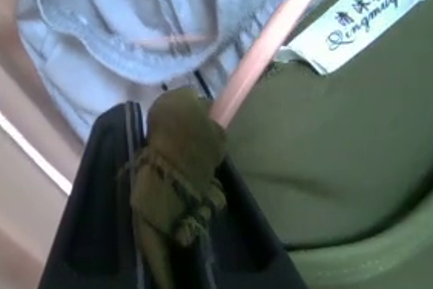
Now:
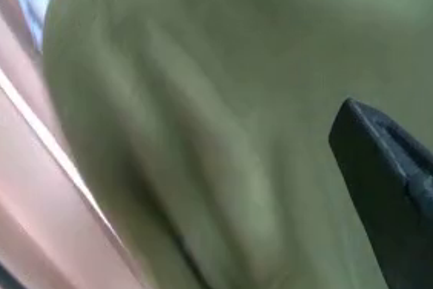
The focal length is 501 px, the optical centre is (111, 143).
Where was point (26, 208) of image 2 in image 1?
hidden
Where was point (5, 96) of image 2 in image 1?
[31, 163]
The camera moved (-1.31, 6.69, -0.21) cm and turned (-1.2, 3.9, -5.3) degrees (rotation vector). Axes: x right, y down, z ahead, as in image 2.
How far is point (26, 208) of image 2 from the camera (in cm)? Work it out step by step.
Match in image 1: hidden, so can't triangulate
Depth ≈ 84.6 cm
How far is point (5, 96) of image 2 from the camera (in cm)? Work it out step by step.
Match in image 1: (31, 163)
Lens distortion: small
With the camera's turn undone = (31, 163) rotated by (1.2, -3.9, 5.3) degrees = (-5, 144)
Disparity in y = 144 − 96 = 48 px
Pixels from centre = 144 − 143 = 1 px
Depth = (focal length × move down − pixels from centre × move ahead) ÷ disparity = (501 × 6.69 − 1 × (-0.21)) ÷ 48 = (3351.69 − (-0.21)) ÷ 48 = 3351.9 ÷ 48 = 69.8 cm
